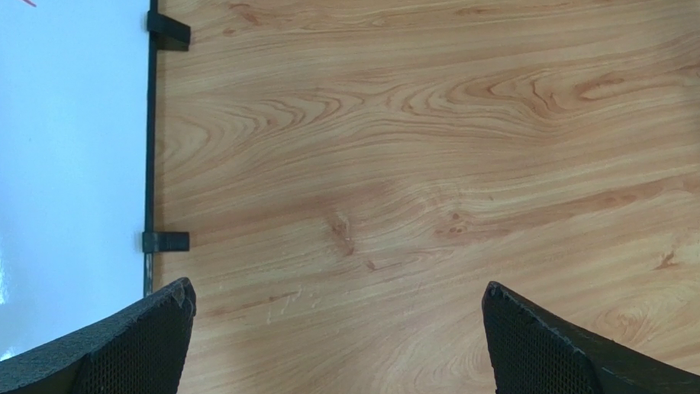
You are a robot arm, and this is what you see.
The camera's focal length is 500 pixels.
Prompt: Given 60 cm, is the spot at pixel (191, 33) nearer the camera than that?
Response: Yes.

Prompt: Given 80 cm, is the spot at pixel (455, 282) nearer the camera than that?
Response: Yes.

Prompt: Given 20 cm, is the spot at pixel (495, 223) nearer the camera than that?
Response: No.

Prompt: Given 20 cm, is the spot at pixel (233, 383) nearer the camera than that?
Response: No.

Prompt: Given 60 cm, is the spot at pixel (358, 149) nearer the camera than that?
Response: Yes.

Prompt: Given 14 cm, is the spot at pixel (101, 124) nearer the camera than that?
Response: No.

